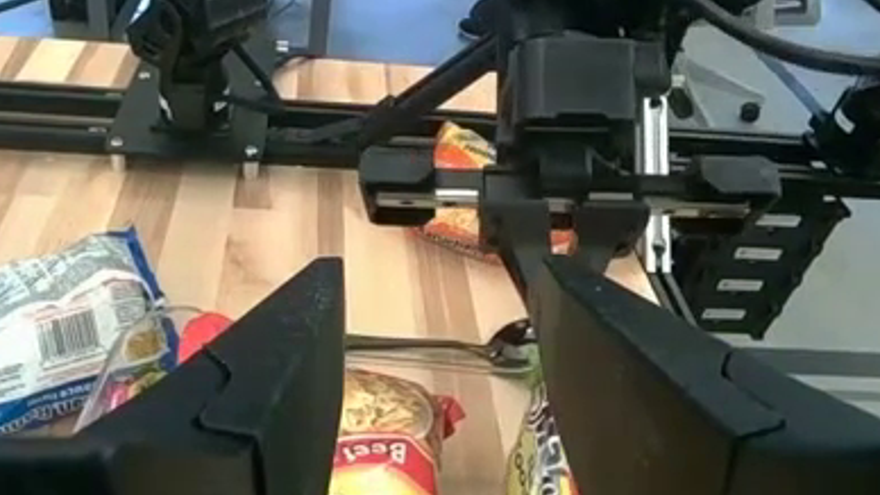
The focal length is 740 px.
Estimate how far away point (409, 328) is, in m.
0.495
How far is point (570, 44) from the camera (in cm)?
30.0
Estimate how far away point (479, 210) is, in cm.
33.0
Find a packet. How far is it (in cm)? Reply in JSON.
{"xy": [19, 328], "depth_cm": 40.0}
